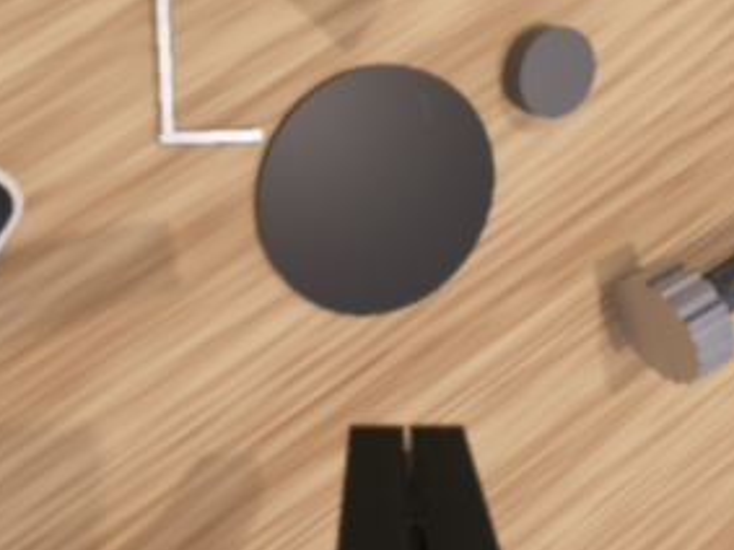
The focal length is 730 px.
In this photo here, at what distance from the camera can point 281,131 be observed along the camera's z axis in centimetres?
22.3

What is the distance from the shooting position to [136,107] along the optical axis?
0.208 m

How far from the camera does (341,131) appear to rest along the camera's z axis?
23.1 centimetres

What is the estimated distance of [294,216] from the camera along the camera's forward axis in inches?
9.26

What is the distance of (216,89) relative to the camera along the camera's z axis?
21.5 centimetres
